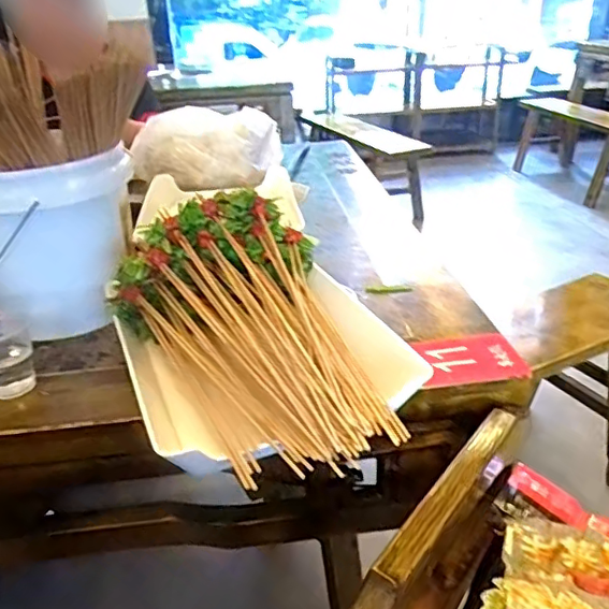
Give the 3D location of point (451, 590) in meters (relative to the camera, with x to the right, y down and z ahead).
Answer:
(0.129, 0.251, 0.530)

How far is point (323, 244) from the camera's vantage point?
869 millimetres

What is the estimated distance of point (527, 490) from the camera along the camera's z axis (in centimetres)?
56.4

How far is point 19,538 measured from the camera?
27.56 inches

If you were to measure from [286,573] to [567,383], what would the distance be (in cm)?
77.6

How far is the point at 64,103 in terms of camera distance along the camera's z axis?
0.54 meters

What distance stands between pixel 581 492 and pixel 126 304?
124.8 centimetres

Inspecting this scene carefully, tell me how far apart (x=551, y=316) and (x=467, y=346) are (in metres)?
0.77

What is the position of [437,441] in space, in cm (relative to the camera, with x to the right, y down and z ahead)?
(13.8, 14.3, 62.4)

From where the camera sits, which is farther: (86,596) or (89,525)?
(86,596)

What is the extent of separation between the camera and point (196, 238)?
636 mm

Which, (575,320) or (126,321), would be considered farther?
(575,320)

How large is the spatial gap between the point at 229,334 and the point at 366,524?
0.885 feet

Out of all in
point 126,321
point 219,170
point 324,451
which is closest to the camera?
point 324,451

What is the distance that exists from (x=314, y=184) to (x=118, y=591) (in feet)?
3.32

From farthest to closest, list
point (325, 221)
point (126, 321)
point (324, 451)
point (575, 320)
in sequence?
point (575, 320) > point (325, 221) > point (126, 321) > point (324, 451)

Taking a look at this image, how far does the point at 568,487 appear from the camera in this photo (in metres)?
1.46

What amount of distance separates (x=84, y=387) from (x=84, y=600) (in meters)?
1.00

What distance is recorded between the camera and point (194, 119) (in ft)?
3.94

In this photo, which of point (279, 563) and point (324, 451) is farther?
point (279, 563)

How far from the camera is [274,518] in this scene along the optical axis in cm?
67.1

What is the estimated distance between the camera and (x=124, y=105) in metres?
0.64

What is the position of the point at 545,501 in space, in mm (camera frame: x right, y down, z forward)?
(224, 183, 561)
